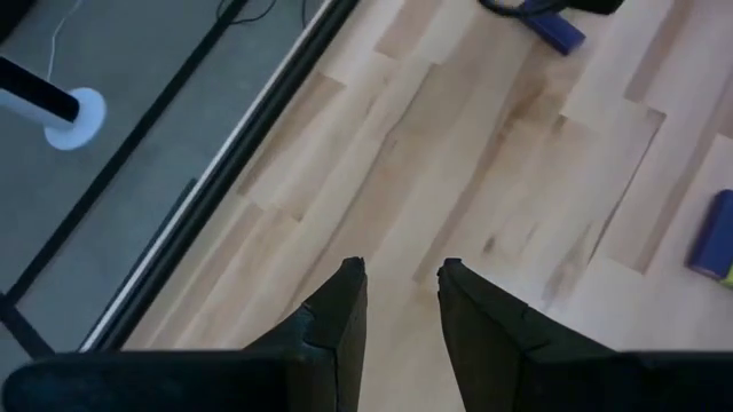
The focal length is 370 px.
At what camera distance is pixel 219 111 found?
1.487 m

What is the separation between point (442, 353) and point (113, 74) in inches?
76.06

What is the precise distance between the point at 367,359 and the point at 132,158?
1555mm

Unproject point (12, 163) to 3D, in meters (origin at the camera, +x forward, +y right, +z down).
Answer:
(1.628, -1.586, -0.207)

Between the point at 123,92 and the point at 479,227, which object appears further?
the point at 123,92

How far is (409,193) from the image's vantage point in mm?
385

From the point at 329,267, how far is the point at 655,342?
0.977ft

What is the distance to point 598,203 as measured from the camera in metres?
0.349

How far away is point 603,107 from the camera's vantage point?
371 mm

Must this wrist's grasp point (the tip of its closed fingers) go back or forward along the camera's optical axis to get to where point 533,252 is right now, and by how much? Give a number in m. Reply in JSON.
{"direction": "forward", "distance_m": 0.239}

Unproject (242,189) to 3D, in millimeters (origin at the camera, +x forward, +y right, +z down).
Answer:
(422, -145, -23)

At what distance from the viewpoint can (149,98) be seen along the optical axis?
1.573 meters

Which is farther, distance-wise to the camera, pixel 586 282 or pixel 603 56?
pixel 603 56

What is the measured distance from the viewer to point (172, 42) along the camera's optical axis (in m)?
1.630

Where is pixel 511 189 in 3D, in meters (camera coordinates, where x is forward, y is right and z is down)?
(0.367, 0.140, -0.020)

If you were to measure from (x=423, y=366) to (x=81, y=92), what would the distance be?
6.411 feet

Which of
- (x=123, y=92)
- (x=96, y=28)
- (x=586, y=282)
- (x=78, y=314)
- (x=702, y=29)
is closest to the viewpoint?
(x=586, y=282)

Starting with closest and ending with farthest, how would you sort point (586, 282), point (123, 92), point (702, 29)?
point (586, 282) < point (702, 29) < point (123, 92)

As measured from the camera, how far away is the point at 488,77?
402mm

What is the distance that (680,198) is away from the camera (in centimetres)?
33.7

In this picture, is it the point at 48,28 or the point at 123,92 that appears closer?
the point at 123,92

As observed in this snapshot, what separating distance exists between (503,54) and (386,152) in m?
0.169

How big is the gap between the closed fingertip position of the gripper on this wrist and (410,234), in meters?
0.267

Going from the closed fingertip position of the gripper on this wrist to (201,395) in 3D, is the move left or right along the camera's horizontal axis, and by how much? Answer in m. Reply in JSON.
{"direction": "left", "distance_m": 0.027}

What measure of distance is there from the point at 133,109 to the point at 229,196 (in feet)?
4.906

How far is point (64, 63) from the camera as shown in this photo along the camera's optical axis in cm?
172.3

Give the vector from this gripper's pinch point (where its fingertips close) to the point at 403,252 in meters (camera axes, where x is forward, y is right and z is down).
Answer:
(0.262, 0.024, 0.024)
